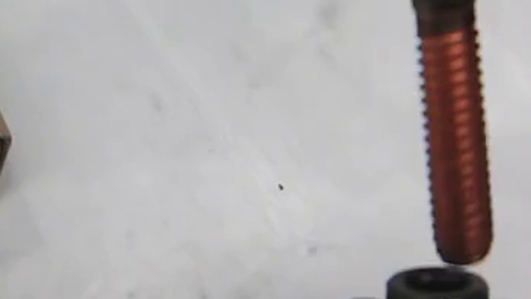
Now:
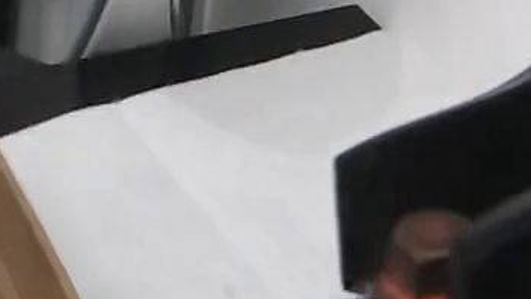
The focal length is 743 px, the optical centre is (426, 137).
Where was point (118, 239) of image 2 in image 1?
[30, 27]
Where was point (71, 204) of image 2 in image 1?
out of view
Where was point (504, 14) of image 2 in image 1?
out of view
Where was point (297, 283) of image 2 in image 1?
[230, 106]
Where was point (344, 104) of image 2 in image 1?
out of view
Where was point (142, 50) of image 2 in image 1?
out of view
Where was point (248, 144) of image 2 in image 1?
out of view
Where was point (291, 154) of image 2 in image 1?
out of view
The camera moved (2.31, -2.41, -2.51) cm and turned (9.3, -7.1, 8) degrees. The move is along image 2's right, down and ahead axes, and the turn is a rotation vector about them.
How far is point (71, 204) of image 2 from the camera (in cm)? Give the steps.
In image 1: out of view, so can't triangulate
Depth: about 41.8 cm
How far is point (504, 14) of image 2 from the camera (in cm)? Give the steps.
In image 1: out of view, so can't triangulate
Depth: about 59.9 cm
